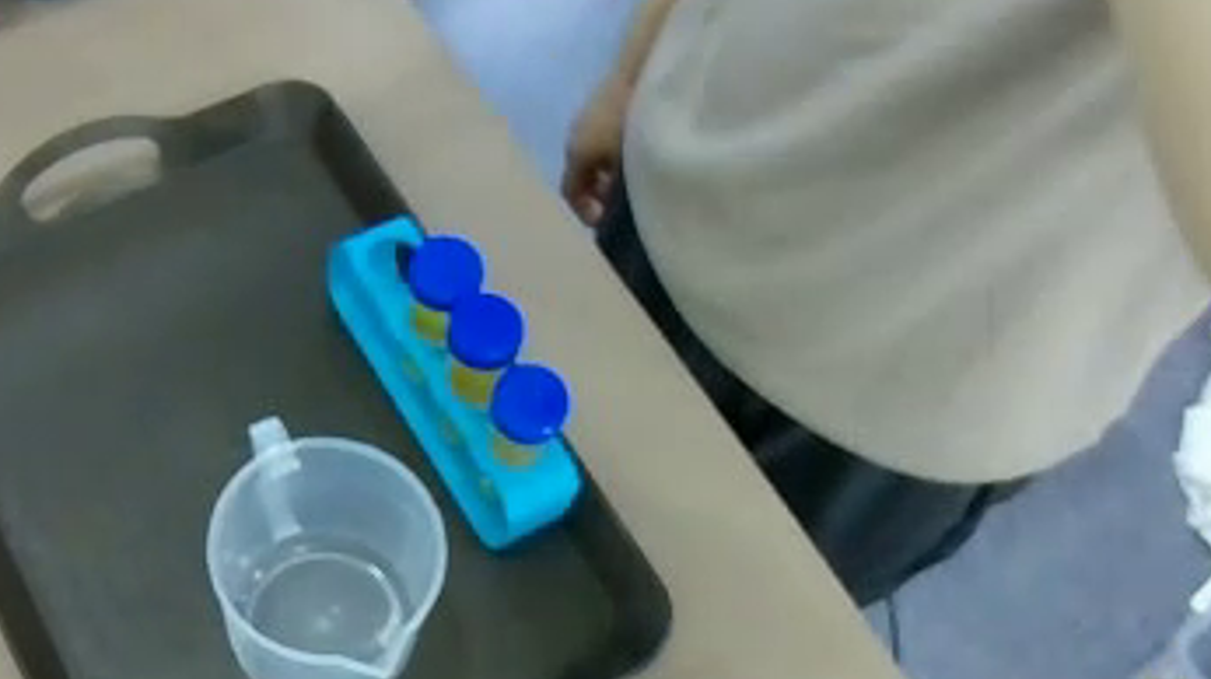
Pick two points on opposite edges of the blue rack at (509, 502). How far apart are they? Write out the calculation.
Actual span: about 17.4 cm
Edges: (357, 234), (544, 526)
Span in pixels = sqrt((544 - 357)^2 + (526 - 234)^2) = 347 px
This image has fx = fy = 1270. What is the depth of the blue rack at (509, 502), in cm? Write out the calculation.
Distance from the camera = focal length * actual span / span in pixels = 1270 * 17.4 / 347 = 63.7 cm
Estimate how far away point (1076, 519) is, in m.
1.699
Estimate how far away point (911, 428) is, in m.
0.644
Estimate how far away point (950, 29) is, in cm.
48.9
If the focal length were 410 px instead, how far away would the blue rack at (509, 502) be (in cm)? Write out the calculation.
Distance from the camera = focal length * actual span / span in pixels = 410 * 17.4 / 347 = 20.6 cm
